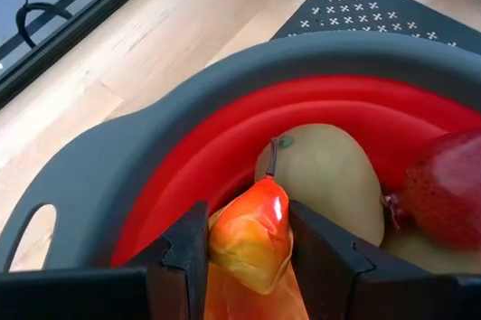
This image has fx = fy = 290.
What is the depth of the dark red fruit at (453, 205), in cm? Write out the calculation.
True size ≈ 4.0 cm
Edges: (453, 135), (453, 245)
Apparent size = 245 - 135 = 110 px
Distance = focal length · true size / apparent size = 290 · 4.0 / 110 = 10.5 cm
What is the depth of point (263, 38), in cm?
38.5
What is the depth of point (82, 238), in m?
0.087
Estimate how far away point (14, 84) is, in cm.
34.6
